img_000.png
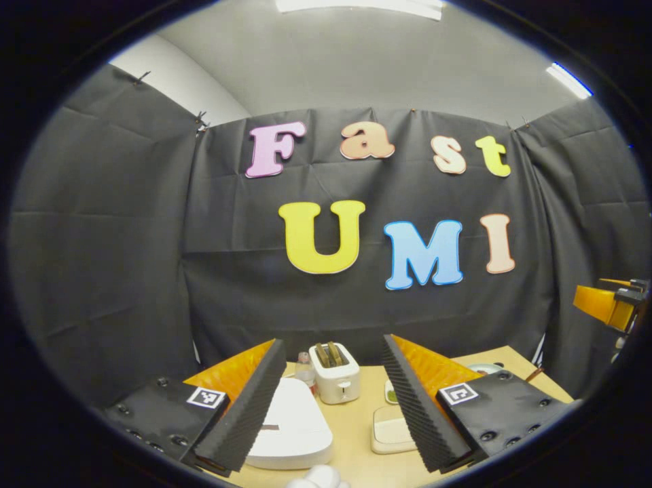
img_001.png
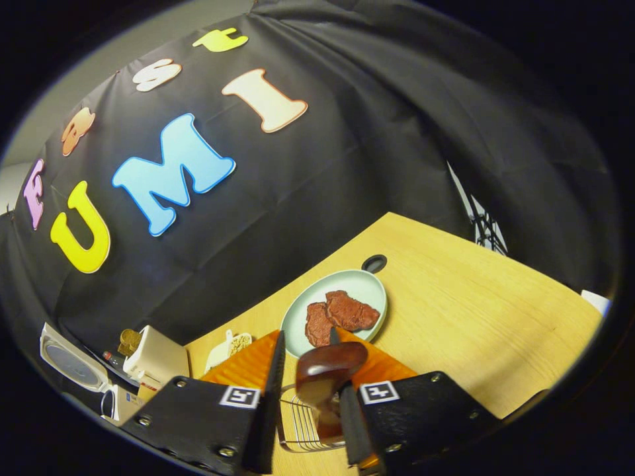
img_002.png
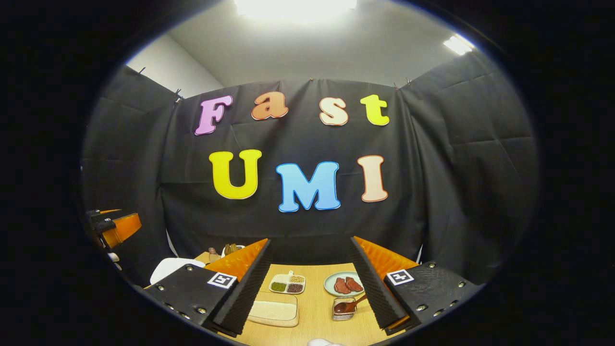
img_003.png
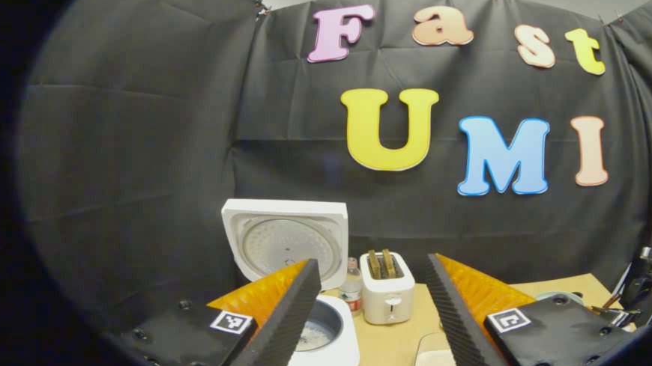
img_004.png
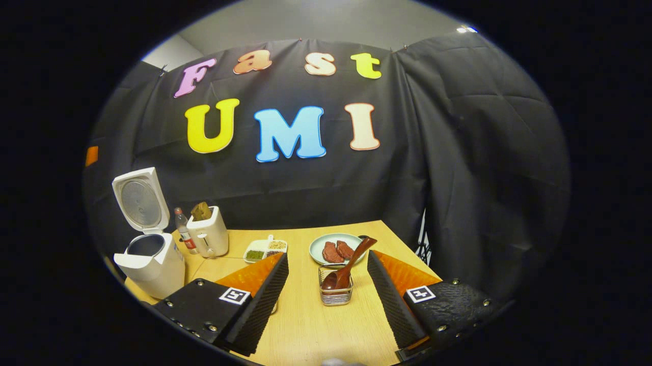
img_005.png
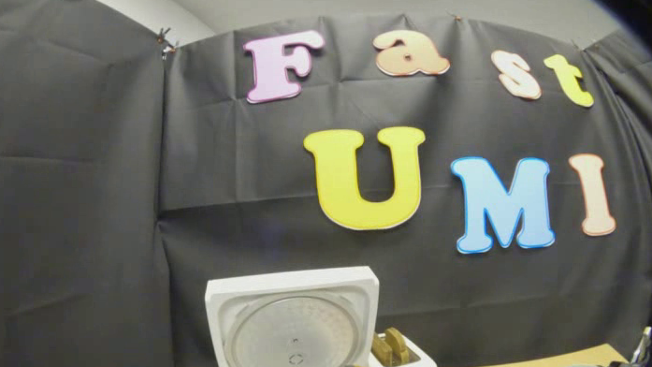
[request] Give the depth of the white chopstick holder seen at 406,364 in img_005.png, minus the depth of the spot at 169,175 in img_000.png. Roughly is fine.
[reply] -366 millimeters
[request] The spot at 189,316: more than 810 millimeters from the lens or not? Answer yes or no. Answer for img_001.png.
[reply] no
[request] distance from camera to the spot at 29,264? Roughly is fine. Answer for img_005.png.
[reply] 427 millimeters
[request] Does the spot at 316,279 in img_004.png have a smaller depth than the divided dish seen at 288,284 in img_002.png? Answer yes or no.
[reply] yes
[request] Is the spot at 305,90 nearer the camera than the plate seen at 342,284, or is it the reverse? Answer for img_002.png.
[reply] the plate seen at 342,284
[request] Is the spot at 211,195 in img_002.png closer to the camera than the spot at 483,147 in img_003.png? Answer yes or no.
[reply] no
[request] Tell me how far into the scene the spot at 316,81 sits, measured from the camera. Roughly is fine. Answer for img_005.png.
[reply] 1022 millimeters
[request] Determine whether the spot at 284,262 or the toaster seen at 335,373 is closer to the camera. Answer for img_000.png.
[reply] the toaster seen at 335,373
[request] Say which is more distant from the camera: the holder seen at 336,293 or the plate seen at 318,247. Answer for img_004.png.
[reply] the plate
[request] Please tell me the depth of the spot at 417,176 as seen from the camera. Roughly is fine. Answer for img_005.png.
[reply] 878 millimeters
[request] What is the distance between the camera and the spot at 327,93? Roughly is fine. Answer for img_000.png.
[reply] 2346 millimeters
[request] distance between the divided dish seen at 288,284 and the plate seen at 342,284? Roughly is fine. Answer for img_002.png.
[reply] 248 millimeters
